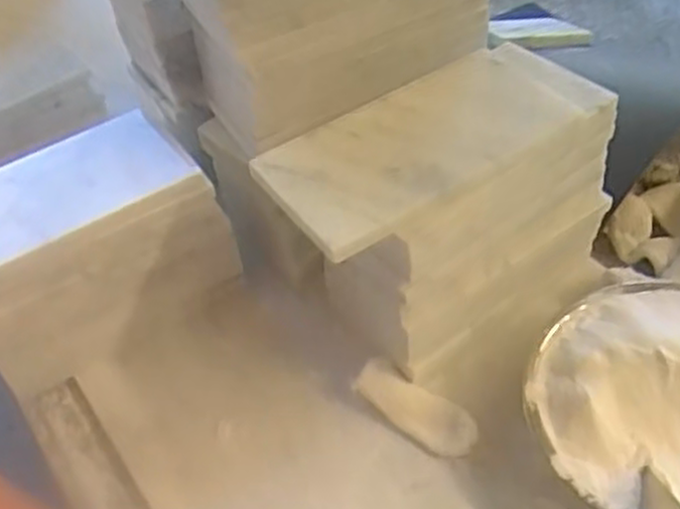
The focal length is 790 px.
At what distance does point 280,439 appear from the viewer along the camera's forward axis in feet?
1.41

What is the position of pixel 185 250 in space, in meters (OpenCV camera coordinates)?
(-0.090, -0.002, 0.456)

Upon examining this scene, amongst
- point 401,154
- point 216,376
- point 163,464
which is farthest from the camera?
point 216,376

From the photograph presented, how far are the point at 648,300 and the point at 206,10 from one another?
28.2 centimetres

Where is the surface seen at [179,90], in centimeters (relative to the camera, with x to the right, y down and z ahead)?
(-10.3, -10.5, 50.1)

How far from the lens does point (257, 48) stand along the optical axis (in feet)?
1.28

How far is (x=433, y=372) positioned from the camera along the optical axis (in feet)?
1.48

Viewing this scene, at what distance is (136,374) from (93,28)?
1.315 ft

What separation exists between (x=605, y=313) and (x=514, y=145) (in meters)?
0.11

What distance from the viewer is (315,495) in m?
0.41

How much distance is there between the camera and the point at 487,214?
1.304ft

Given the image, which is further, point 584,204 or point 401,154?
point 584,204

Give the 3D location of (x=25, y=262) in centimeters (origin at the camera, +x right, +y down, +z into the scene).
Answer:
(-16.2, 0.4, 40.1)

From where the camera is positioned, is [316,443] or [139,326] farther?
[139,326]

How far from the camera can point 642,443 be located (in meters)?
0.38

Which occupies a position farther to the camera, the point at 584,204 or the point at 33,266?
the point at 584,204

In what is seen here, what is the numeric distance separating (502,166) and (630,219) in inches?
6.40

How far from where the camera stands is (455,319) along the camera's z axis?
435 millimetres

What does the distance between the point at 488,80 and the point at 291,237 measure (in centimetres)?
15.3

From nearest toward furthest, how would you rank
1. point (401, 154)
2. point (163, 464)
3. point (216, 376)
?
point (401, 154) < point (163, 464) < point (216, 376)

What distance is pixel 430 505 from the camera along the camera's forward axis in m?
0.40

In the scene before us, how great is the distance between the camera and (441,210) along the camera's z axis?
0.37 m

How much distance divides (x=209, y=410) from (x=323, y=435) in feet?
0.24
